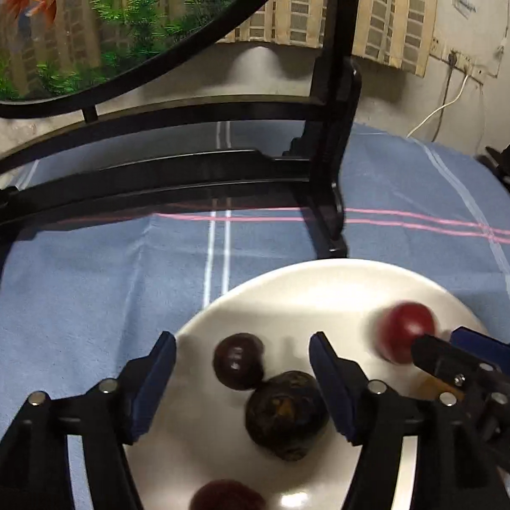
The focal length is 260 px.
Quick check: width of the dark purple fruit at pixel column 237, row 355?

2.5 centimeters

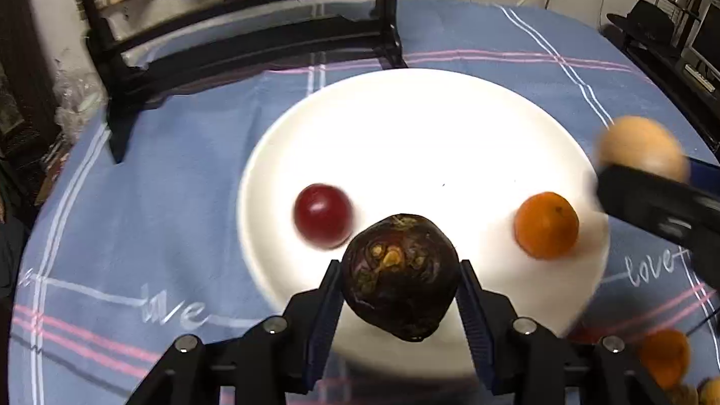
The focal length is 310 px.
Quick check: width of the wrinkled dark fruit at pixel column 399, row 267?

4.3 centimeters

